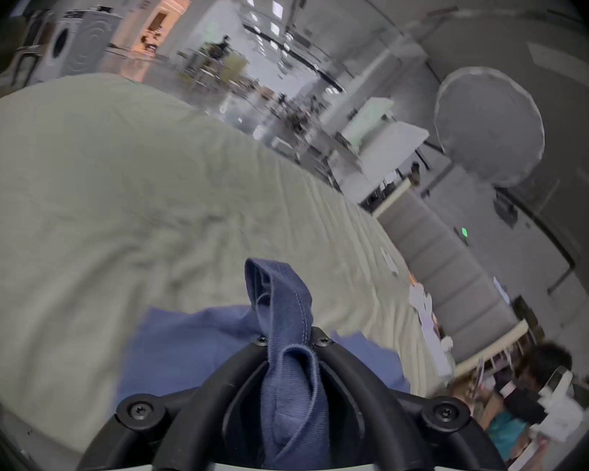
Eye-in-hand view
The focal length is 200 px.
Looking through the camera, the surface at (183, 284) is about 235 mm away.
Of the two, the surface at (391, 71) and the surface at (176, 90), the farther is the surface at (391, 71).
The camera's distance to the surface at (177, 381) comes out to 133 mm.
